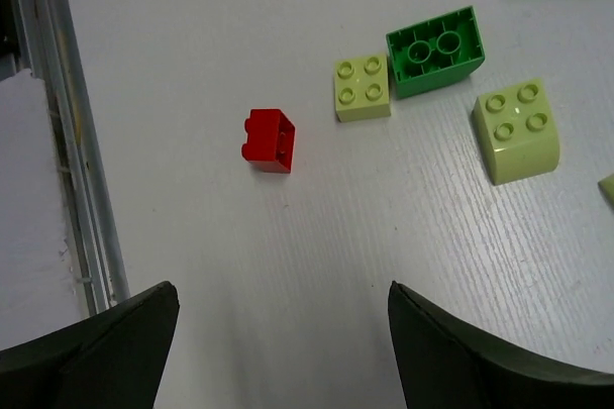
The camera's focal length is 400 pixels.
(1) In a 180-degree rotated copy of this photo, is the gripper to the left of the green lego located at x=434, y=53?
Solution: No
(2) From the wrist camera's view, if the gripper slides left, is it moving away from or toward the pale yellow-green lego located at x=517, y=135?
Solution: Away from
